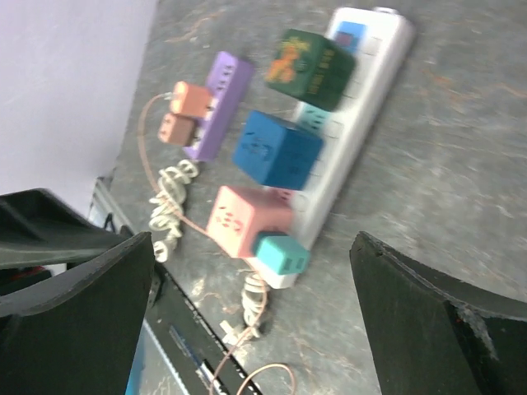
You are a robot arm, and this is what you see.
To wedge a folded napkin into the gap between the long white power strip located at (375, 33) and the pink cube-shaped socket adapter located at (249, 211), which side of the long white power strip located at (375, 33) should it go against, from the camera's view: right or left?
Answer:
left
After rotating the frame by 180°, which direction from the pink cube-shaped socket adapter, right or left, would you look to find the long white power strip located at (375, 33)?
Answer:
left
